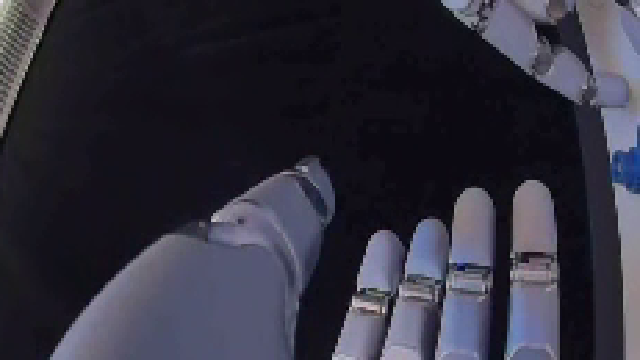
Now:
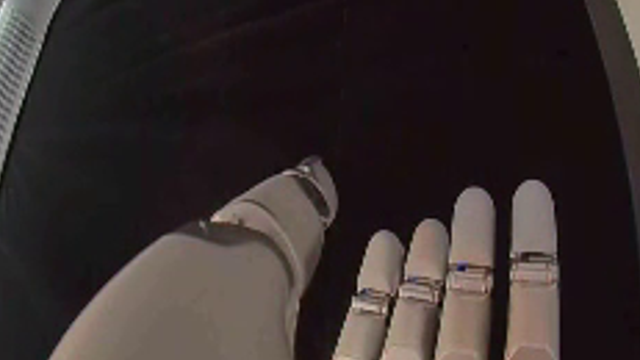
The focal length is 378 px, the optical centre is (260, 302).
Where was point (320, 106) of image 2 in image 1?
[314, 119]
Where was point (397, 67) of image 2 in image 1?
[391, 88]
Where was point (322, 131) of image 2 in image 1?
[315, 144]
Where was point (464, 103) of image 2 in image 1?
[453, 128]
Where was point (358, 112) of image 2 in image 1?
[351, 128]
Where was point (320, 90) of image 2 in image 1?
[315, 103]
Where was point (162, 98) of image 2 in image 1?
[160, 97]
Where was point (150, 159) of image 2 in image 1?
[146, 156]
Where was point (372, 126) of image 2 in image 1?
[364, 142]
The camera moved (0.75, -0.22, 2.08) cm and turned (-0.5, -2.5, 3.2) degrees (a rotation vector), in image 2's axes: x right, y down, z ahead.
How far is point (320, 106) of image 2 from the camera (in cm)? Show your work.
Same point in image 1: (314, 119)
Lens distortion: too large to triangulate
Estimated depth ≈ 66.3 cm
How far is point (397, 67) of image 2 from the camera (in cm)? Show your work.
Same point in image 1: (391, 88)
Lens distortion: too large to triangulate
Estimated depth ≈ 60.8 cm
